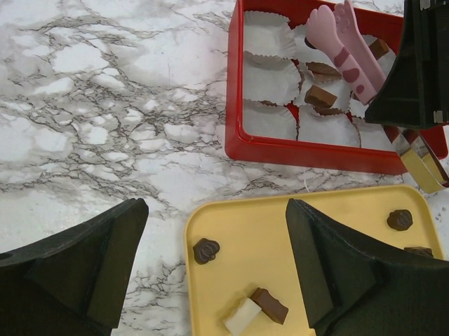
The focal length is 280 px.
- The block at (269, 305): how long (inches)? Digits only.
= 1.5
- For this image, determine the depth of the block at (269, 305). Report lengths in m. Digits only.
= 0.263
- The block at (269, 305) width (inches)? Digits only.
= 0.7
